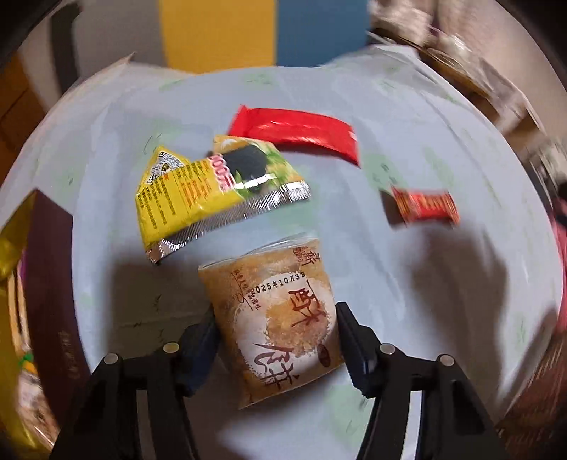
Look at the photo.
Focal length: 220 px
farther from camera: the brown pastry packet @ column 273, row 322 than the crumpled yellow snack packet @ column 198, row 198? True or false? false
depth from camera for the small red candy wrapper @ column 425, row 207 roughly 148 mm
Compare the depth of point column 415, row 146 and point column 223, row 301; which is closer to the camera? point column 223, row 301
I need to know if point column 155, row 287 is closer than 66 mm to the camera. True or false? false
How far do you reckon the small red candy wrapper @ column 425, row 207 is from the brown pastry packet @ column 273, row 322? roughly 151 mm
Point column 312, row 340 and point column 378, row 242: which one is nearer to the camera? point column 312, row 340
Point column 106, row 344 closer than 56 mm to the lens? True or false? false
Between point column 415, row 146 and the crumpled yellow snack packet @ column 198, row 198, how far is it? roughly 234 mm
